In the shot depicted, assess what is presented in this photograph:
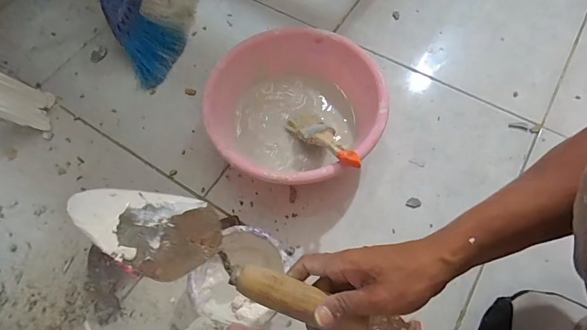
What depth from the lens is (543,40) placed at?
26.06 inches

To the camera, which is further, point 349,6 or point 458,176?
point 349,6

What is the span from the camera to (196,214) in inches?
12.81

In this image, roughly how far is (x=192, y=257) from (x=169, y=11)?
0.582 metres

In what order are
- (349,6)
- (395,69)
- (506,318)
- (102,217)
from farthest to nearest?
(349,6)
(395,69)
(506,318)
(102,217)

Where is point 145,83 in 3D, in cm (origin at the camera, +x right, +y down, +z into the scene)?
(-27.1, -14.9, 64.2)

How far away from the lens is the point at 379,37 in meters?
0.674

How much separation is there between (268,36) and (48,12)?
0.497 m

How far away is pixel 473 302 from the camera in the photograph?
478 mm

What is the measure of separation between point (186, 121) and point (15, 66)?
36.7 cm

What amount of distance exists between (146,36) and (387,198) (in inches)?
21.04

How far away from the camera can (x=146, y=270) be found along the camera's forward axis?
279mm

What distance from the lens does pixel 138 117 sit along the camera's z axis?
621 millimetres

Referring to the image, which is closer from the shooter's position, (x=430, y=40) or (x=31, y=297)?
(x=31, y=297)

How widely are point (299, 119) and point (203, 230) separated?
307 millimetres

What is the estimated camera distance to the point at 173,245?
0.299 metres

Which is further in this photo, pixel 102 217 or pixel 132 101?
pixel 132 101

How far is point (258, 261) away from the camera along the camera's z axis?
494 millimetres

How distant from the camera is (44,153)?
590 mm

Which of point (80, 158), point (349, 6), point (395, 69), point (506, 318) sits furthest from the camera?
point (349, 6)

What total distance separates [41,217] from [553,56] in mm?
919

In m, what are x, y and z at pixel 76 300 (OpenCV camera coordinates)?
(-0.306, 0.191, 0.494)

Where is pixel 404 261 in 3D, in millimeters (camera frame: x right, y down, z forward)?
(96, 83, 302)
